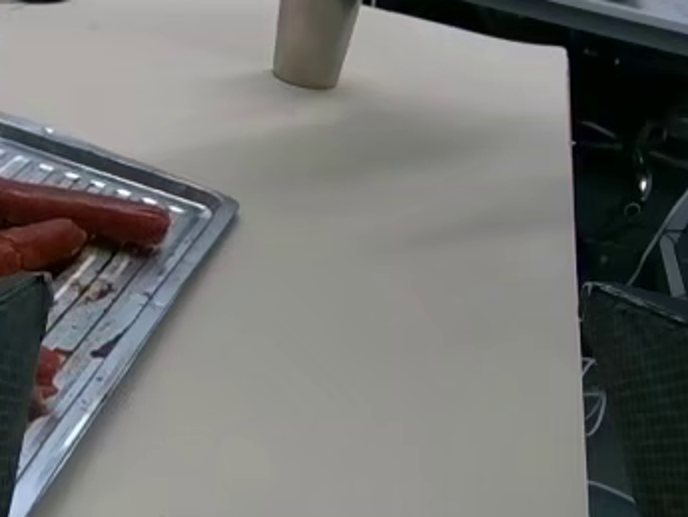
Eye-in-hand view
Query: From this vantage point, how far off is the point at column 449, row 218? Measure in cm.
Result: 40.7cm
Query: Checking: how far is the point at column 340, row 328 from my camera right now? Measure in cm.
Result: 30.0cm
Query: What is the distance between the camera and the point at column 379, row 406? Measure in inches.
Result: 10.6in
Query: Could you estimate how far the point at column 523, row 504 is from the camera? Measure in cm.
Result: 24.7cm
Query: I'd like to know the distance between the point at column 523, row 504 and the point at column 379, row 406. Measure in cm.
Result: 5.4cm
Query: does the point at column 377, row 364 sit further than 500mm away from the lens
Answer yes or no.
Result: No
